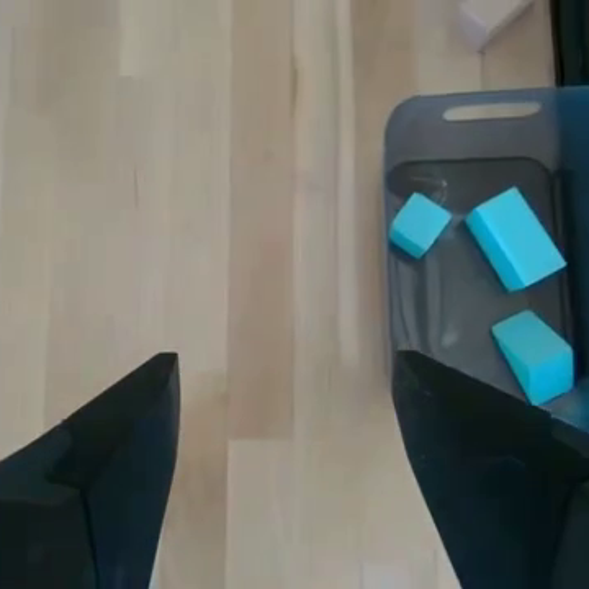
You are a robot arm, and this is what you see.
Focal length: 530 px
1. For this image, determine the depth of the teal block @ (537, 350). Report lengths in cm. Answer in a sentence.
It's about 34.8 cm away.
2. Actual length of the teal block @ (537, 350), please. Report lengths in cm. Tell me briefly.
Around 5.9 cm long.
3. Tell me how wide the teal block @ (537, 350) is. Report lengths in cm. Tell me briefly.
Somewhere near 3.7 cm.
